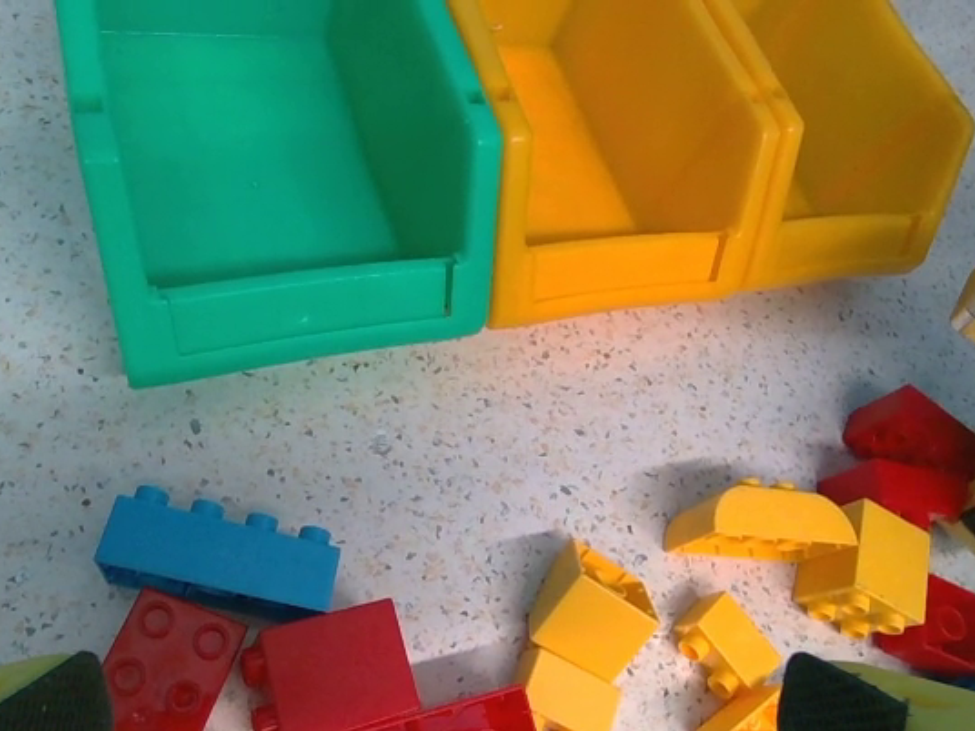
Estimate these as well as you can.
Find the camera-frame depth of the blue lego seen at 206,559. Close to 19.3 centimetres.
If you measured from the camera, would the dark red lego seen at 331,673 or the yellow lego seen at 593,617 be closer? The dark red lego is nearer the lens.
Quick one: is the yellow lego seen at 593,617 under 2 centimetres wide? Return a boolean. false
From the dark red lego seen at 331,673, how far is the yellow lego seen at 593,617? Best guess: 8.7 centimetres.
